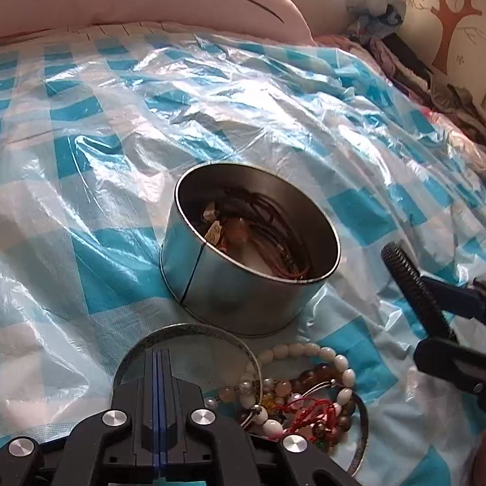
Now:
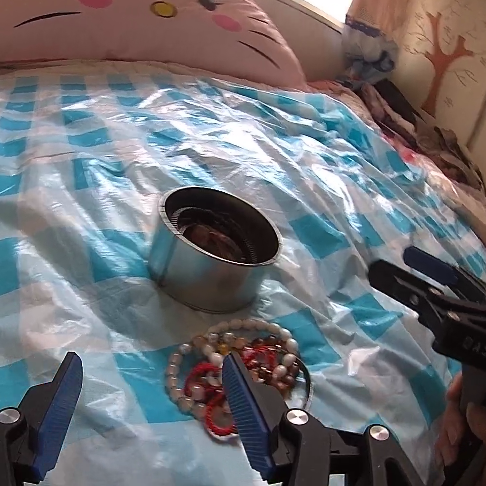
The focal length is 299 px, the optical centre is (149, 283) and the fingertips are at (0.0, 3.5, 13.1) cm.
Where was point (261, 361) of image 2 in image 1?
[318, 416]
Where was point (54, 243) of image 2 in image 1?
[33, 260]
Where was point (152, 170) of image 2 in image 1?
[156, 142]
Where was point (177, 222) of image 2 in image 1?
[196, 215]
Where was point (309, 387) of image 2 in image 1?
[367, 427]
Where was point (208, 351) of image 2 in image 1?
[249, 402]
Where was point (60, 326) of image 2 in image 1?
[49, 387]
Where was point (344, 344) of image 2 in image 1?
[399, 359]
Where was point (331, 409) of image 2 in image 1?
[389, 450]
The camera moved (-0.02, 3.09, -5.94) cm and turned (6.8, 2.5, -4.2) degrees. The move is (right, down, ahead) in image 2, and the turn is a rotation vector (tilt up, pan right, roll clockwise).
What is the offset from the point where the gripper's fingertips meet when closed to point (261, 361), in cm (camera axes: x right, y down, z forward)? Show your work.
Match in image 1: (318, 416)
Lens distortion: too large to triangulate
Depth: about 18.2 cm
Right of the camera: about 7.3 cm
Down from the camera: about 5.1 cm
From the fingertips = (right, down, depth) - fingertips = (7.3, 5.1, 18.2) - (0.0, 3.5, 13.1) = (7.3, 1.6, 5.1) cm
Is that point where the fingertips would close? no
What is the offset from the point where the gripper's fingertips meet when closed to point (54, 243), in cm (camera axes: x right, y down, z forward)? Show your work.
Match in image 1: (33, 260)
Lens distortion: small
Without the rotation = (33, 260) rotated by (-6.8, -2.5, 4.2) degrees = (19, 286)
Shift in y = 286 - 243 = 43 px
Pixels from centre = 286 - 283 = 3 px
Depth = (focal length * move down - pixels from centre * move ahead) / shift = (299 * 3.09 - 3 * (-5.94)) / 43 = (923.91 - (-17.82)) / 43 = 941.73 / 43 = 21.9 cm
Right of the camera: about -7.3 cm
Down from the camera: about -3.0 cm
From the fingertips = (right, down, depth) - fingertips = (-7.3, -3.0, 21.9) - (0.0, 3.5, 13.1) = (-7.3, -6.5, 8.8) cm
Is that point where the fingertips would close? no
